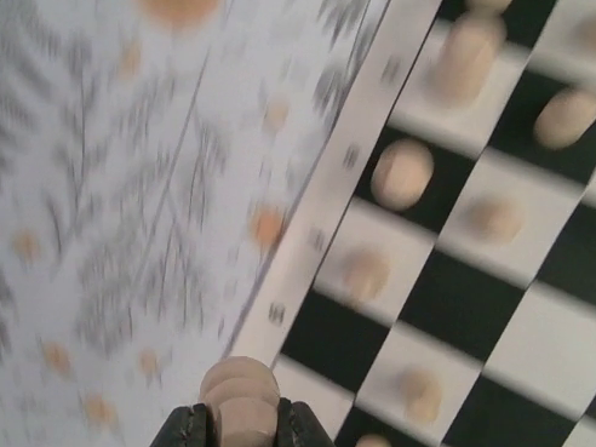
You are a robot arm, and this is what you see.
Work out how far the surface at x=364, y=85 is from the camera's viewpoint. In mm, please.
217 mm
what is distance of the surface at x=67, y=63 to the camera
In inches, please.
9.8 in
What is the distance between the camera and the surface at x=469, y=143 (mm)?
210 mm
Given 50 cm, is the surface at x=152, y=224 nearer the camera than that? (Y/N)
Y
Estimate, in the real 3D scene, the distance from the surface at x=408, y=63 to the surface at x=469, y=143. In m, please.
0.039 m
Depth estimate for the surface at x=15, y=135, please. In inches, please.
10.1 in
